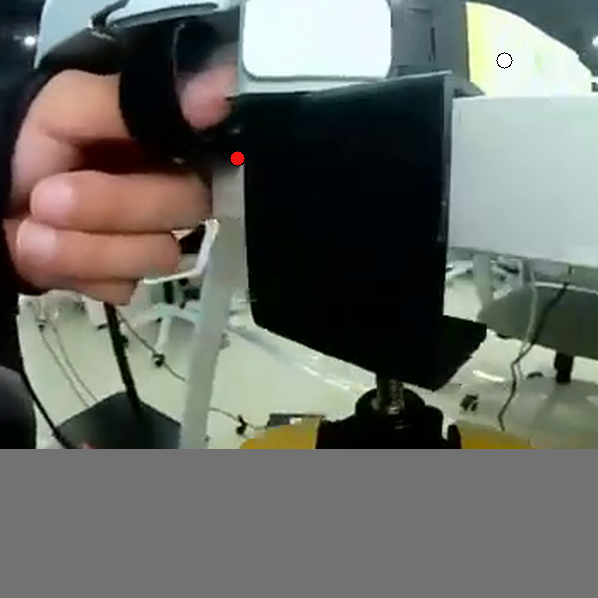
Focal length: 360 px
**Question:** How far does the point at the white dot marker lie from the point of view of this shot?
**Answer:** 3 inches

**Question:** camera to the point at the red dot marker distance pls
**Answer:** 4 inches

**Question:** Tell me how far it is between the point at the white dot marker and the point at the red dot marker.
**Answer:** 3 inches

